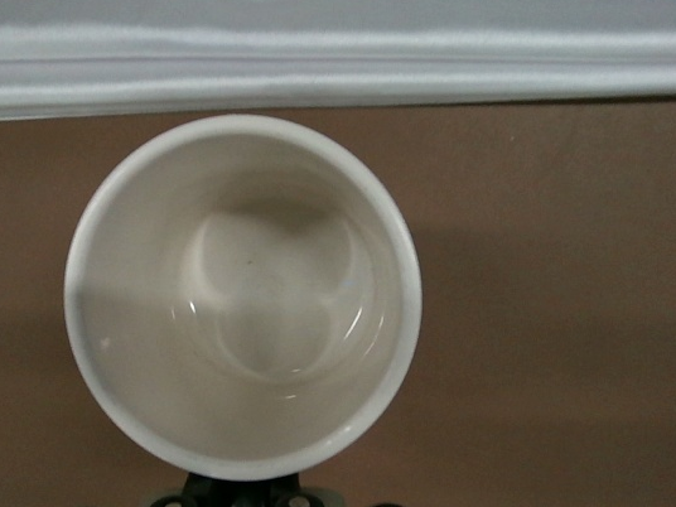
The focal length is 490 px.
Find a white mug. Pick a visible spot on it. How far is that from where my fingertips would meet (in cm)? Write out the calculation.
Where the fingertips would meet: pixel (248, 464), depth ≈ 16.4 cm
White mug: pixel (242, 278), depth ≈ 21.3 cm
Forward = object depth - fingertip depth = 21.3 - 16.4 = 4.9 cm
Right of the fingertips ≈ -0.5 cm
Down from the fingertips ≈ -6.4 cm
Total distance = √(forward² + right² + down²) = √(4.9² + (-0.5)² + (-6.4)²) = 8.1 cm
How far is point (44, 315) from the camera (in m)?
0.28
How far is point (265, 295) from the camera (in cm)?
21.3
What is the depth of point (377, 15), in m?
0.25
